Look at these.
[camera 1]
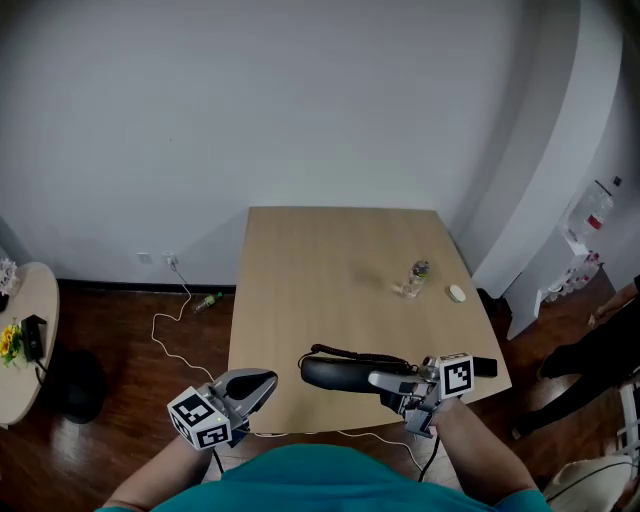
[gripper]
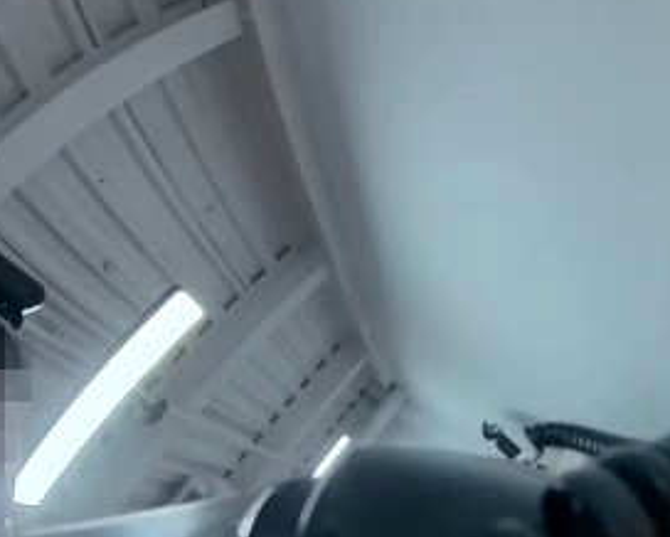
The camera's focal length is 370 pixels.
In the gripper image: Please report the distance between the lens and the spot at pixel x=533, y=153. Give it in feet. 3.1 ft
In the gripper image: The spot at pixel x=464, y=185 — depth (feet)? 4.2 ft
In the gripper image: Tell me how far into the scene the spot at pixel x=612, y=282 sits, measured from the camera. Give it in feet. 3.2 ft
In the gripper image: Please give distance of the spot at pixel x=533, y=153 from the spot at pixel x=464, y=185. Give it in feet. 1.1 ft
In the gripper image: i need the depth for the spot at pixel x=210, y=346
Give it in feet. 7.7 ft
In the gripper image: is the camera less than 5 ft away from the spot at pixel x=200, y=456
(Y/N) N
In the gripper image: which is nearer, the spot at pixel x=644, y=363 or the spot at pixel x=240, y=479 the spot at pixel x=644, y=363
